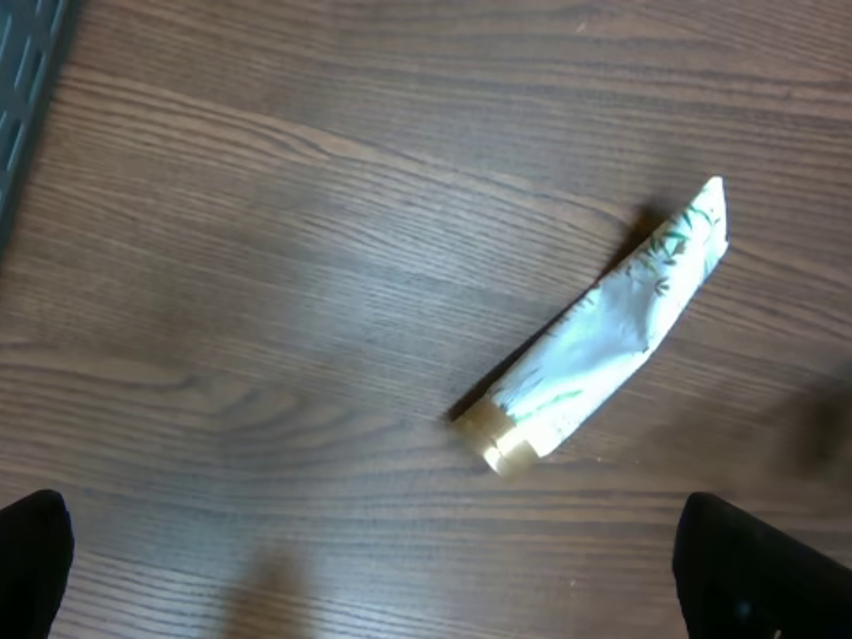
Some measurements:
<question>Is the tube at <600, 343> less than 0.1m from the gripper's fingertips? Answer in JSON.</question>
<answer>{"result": false}</answer>
